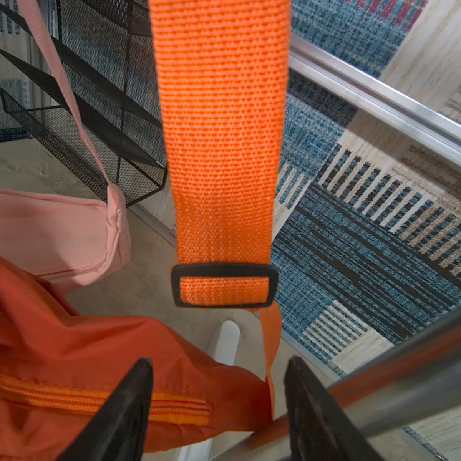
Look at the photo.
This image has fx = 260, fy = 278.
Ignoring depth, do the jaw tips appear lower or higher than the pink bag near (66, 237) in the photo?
In the photo, the jaw tips appear lower than the pink bag near (66, 237).
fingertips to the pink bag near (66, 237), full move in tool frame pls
It's 6.7 inches left, 1.9 inches down and 7.3 inches forward.
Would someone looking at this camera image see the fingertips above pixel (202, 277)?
No.
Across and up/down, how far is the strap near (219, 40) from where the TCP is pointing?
Correction is 0.0 inches left and 3.9 inches up.
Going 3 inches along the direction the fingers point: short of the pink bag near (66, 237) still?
yes
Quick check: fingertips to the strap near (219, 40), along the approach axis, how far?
About 0.9 inches along the axis.
